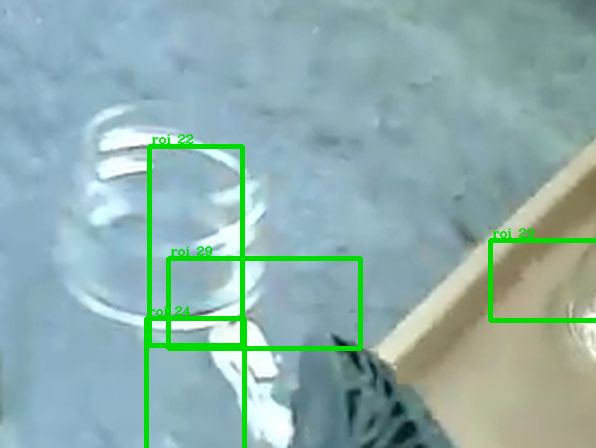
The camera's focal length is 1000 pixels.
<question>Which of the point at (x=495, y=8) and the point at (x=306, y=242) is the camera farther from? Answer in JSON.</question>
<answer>{"answer": "point at (x=495, y=8)"}</answer>
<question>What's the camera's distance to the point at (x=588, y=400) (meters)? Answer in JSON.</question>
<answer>{"answer_m": 0.276}</answer>
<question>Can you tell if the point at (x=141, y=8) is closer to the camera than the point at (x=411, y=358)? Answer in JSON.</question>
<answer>{"answer": false}</answer>
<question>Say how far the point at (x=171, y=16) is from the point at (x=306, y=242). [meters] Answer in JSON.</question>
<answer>{"answer_m": 0.097}</answer>
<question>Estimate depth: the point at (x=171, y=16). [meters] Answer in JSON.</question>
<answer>{"answer_m": 0.331}</answer>
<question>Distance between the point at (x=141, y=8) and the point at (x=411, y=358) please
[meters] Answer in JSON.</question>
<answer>{"answer_m": 0.158}</answer>
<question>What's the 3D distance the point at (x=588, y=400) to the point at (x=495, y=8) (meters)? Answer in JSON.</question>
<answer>{"answer_m": 0.153}</answer>
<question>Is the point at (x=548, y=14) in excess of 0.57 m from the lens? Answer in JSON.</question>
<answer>{"answer": false}</answer>
